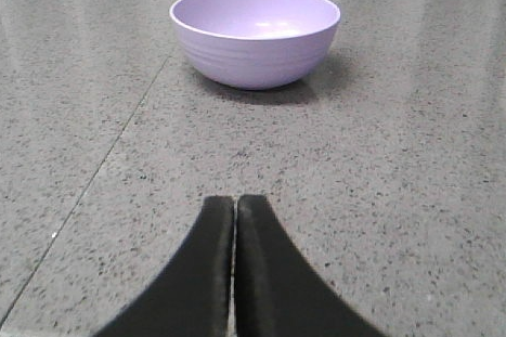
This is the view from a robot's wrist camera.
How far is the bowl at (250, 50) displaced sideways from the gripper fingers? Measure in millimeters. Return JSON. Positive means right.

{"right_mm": 11}

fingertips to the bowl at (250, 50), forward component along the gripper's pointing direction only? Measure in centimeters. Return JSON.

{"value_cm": 25.1}

